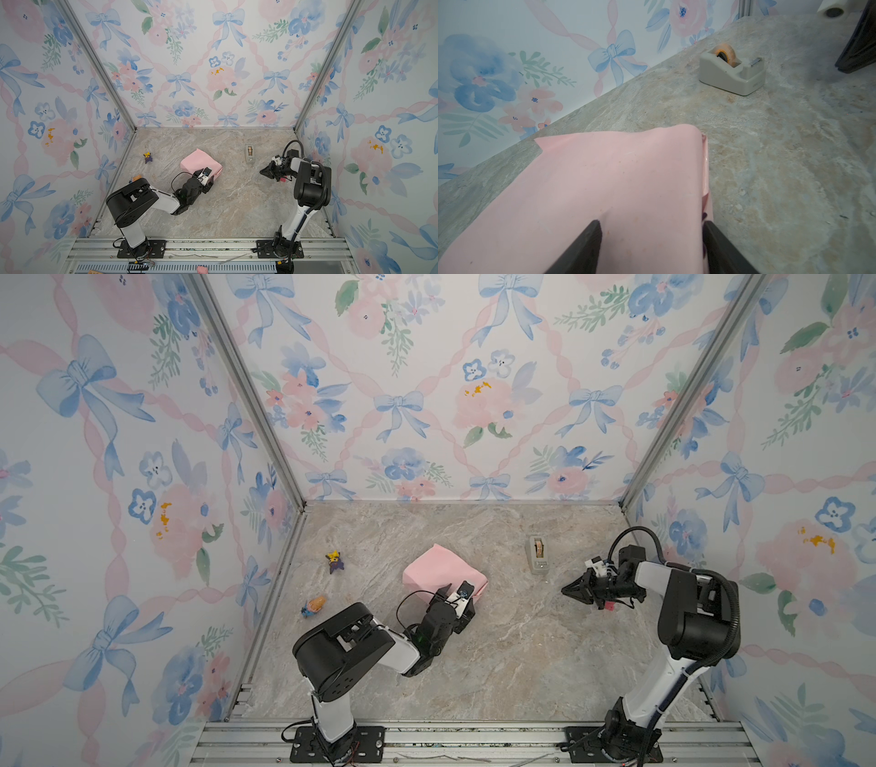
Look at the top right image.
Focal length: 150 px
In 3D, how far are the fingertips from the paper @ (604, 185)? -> The fingertips are 2 in from the paper @ (604, 185).
